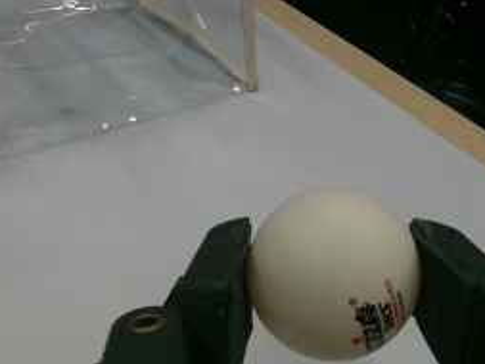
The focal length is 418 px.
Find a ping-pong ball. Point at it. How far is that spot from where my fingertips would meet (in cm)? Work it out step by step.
Where the fingertips would meet: pixel (328, 251), depth ≈ 11.2 cm
Ping-pong ball: pixel (332, 275), depth ≈ 8.0 cm
Forward = object depth - fingertip depth = 8.0 - 11.2 = -3.2 cm
Right of the fingertips ≈ -0.2 cm
Down from the fingertips ≈ 0.3 cm
Distance = √(forward² + right² + down²) = √((-3.2)² + (-0.2)² + 0.3²) = 3.2 cm
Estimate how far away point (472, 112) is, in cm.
170.0
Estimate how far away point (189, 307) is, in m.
0.071
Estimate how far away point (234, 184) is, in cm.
30.1
